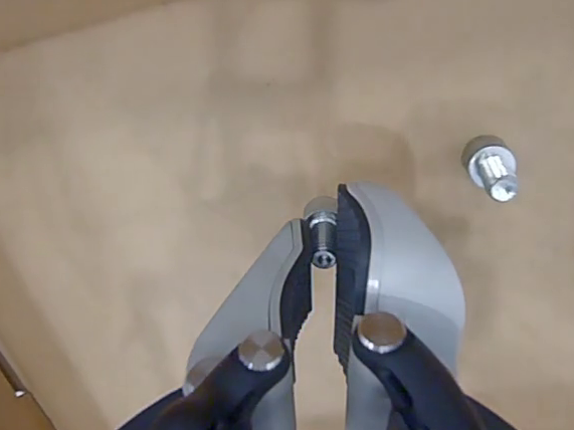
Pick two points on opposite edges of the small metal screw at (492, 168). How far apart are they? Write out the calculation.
Physical size ≈ 1.2 cm
Edges: (471, 179), (514, 158)
Apparent size = √((514 - 471)² + (179 - 158)²) = 48 px
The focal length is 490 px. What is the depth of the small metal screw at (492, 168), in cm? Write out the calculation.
Depth = focal length × physical size / apparent size = 490 × 1.2 / 48 = 12.2 cm
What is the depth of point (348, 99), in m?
0.127
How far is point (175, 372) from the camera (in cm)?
17.9
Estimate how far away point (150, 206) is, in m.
0.148
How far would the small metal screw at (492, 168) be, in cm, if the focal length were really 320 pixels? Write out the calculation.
Depth = focal length × physical size / apparent size = 320 × 1.2 / 48 = 8.0 cm
